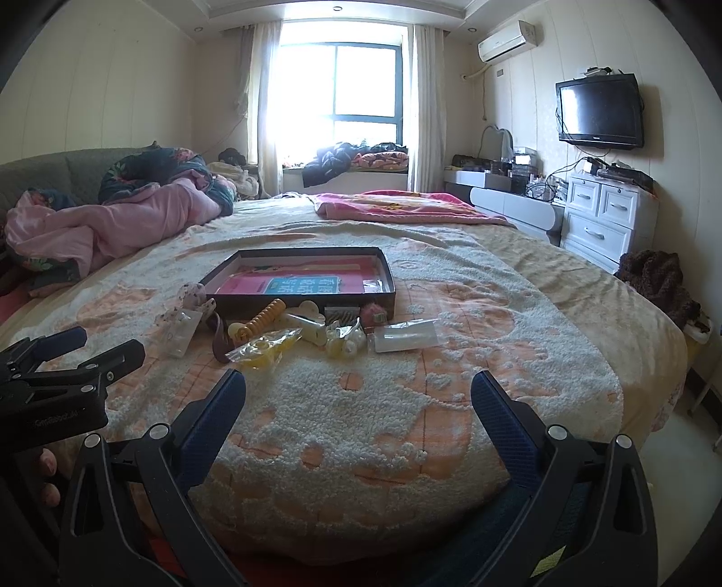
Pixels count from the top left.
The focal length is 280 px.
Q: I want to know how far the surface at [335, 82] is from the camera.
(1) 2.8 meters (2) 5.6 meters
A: (1) 2.8 meters
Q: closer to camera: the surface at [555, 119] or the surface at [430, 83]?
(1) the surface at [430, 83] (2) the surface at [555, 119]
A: (2) the surface at [555, 119]
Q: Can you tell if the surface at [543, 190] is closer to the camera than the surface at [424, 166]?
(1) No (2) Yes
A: (2) Yes
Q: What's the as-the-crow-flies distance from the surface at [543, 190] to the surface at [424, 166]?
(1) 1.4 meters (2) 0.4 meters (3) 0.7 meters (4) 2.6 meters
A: (1) 1.4 meters
